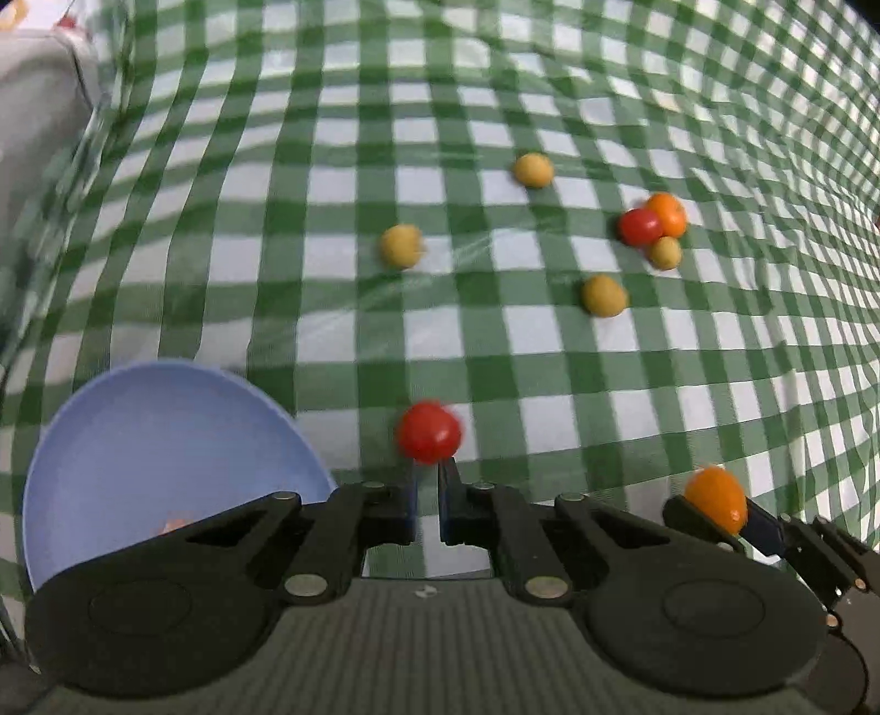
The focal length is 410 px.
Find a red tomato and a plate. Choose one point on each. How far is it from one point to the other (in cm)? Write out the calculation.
Red tomato: pixel (429, 440), depth ≈ 18.7 cm
Plate: pixel (164, 429), depth ≈ 18.0 cm
Difference in the image plane ≈ 13.9 cm
Depth difference = 18.7 - 18.0 = 0.7 cm
Distance = √(difference in the image plane² + depth difference²) = √(13.9² + 0.7²) = 13.9 cm
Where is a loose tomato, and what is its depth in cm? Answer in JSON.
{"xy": [639, 227], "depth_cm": 26.0}
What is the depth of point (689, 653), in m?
0.037
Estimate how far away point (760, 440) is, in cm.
23.4
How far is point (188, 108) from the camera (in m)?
0.266
